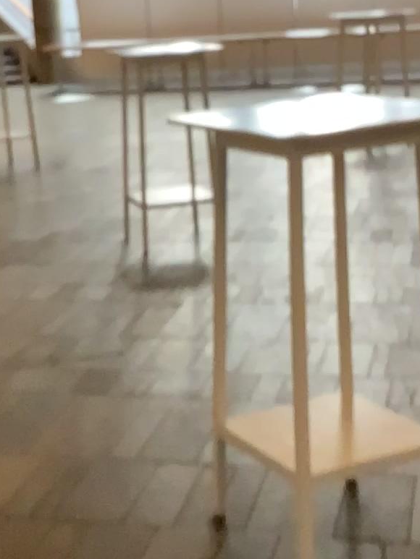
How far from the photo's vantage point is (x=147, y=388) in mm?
4443

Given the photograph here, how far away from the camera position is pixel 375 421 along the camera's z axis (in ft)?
11.5

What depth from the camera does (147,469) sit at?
3783 mm

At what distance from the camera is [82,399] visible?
4.38 m

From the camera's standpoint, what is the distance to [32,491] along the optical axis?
12.0 ft
